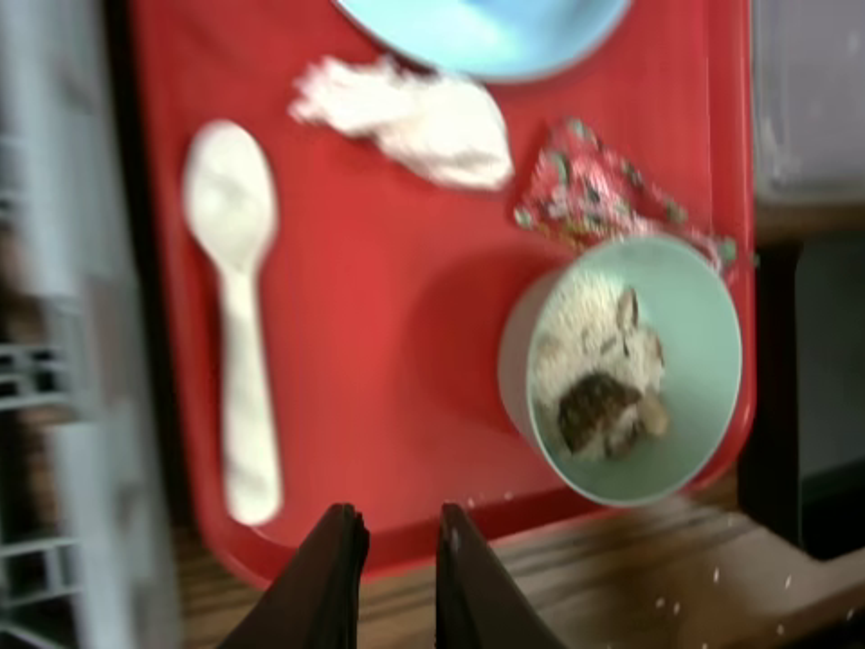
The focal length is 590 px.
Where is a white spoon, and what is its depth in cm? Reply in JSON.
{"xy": [229, 195], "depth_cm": 22.5}
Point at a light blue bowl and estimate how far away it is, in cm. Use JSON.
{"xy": [485, 38], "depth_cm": 25.9}
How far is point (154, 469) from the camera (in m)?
0.22
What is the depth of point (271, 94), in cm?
23.7
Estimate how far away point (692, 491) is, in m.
0.33
